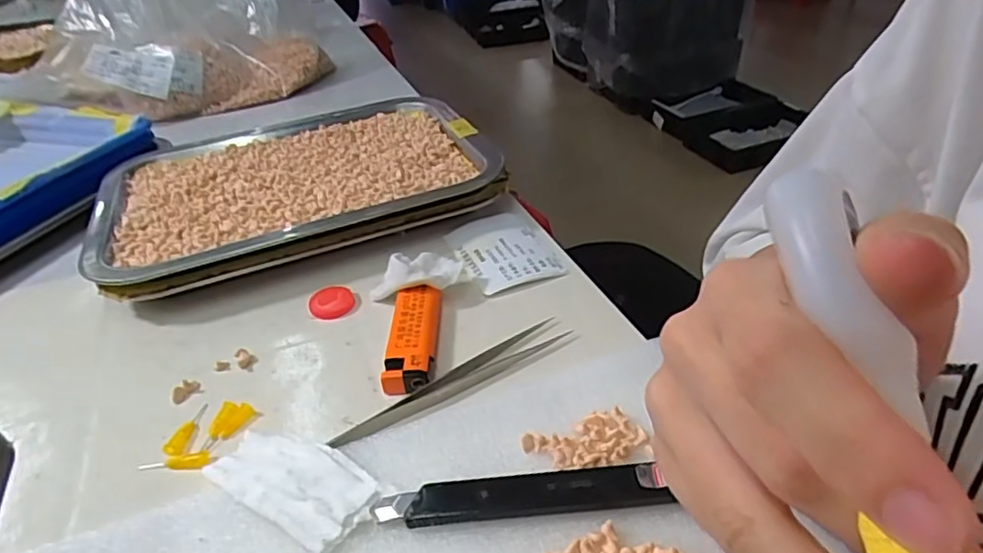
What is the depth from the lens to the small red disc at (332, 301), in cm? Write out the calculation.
Edge pixels: (308, 303), (356, 303)
Real span parallel to the image plane ~ 2.8 cm
Apparent span = 356 - 308 = 48 px
Focal length ~ 600 px
Depth = focal length * real span / apparent span = 600 * 2.8 / 48 = 35.0 cm
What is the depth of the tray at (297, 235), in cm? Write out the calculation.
Edge pixels: (79, 268), (502, 154)
Real span parallel to the image plane ~ 31.6 cm
Apparent span = sqrt((502 - 79)**2 + (268 - 154)**2) = 438 px
Depth = focal length * real span / apparent span = 600 * 31.6 / 438 = 43.3 cm
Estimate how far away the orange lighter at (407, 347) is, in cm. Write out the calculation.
Edge pixels: (423, 284), (403, 395)
Real span parallel to the image plane ~ 5.8 cm
Apparent span = sqrt((423 - 403)**2 + (395 - 284)**2) = 113 px
Depth = focal length * real span / apparent span = 600 * 5.8 / 113 = 30.8 cm
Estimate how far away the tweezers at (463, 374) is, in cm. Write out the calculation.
Edge pixels: (330, 447), (555, 325)
Real span parallel to the image plane ~ 12.2 cm
Apparent span = sqrt((555 - 330)**2 + (447 - 325)**2) = 256 px
Depth = focal length * real span / apparent span = 600 * 12.2 / 256 = 28.6 cm
